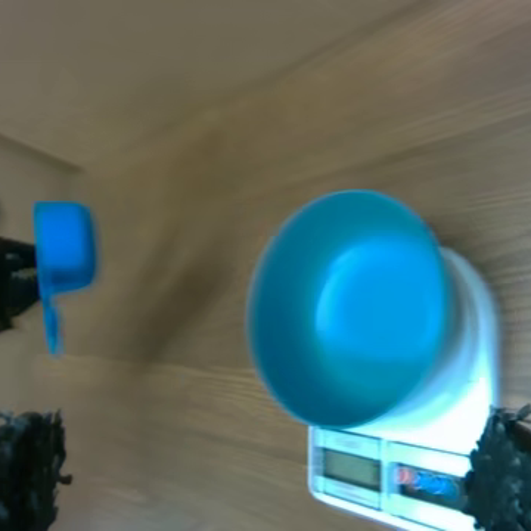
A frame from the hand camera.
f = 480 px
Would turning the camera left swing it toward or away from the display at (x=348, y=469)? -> away from
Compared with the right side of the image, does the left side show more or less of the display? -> less
